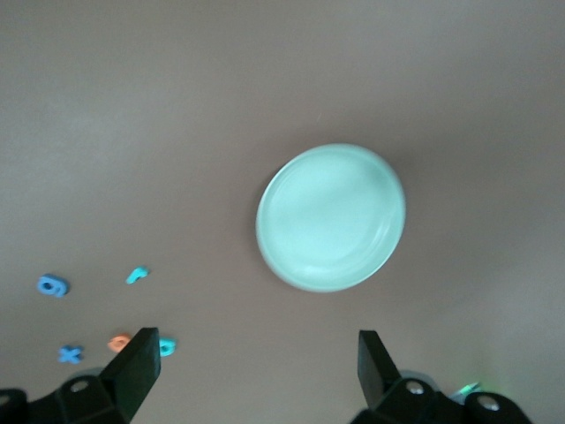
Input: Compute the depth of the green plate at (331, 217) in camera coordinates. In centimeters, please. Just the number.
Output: 46.9
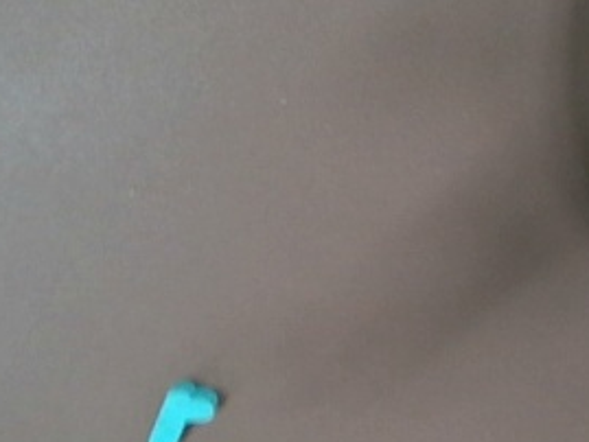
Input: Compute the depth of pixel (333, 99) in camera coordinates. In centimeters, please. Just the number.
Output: 26.8
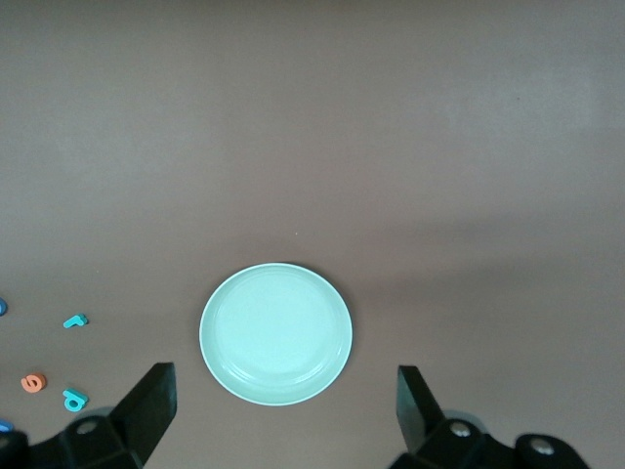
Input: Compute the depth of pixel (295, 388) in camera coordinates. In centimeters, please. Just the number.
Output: 51.7
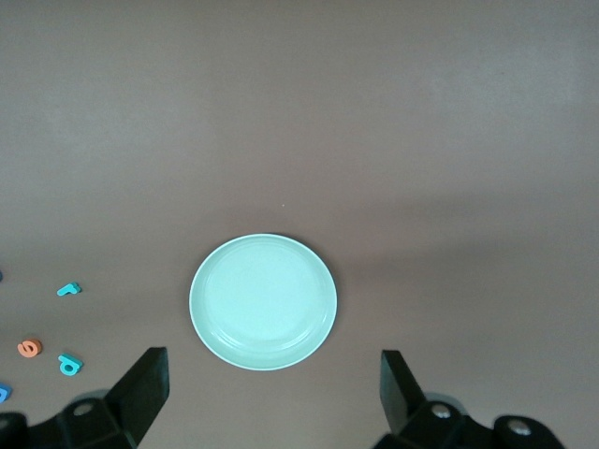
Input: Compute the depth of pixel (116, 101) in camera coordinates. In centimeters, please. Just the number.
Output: 45.0
